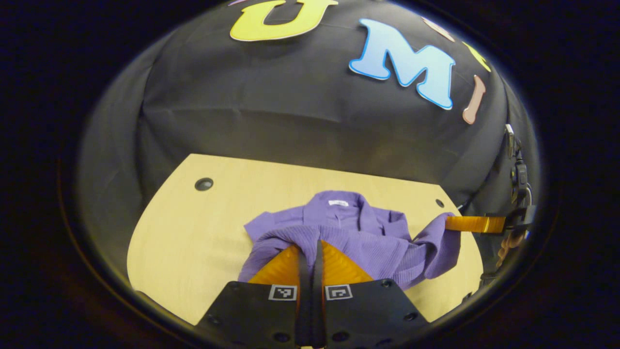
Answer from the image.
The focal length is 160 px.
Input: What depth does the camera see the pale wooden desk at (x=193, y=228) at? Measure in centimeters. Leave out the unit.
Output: 28.0
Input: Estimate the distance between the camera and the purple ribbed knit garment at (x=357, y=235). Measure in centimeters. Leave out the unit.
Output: 15.9
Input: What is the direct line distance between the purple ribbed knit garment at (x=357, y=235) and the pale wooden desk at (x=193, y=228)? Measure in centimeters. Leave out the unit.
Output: 36.1
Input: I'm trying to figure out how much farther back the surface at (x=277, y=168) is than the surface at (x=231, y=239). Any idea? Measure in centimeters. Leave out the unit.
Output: 24.7
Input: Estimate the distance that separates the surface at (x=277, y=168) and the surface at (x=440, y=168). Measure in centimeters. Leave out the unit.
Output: 75.2
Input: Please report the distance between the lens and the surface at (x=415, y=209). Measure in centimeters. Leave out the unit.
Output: 45.4
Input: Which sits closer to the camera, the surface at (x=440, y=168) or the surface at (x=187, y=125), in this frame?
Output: surface at (x=187, y=125)
